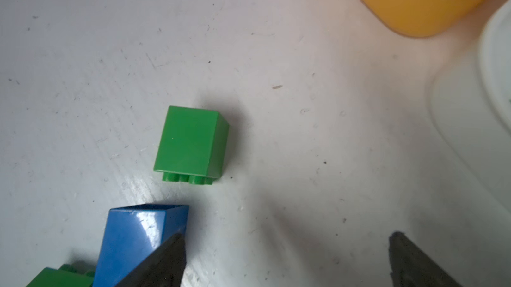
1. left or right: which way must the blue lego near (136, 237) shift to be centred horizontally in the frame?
right
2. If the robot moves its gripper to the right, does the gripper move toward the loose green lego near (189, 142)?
no
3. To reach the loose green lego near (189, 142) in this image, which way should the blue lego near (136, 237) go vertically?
up
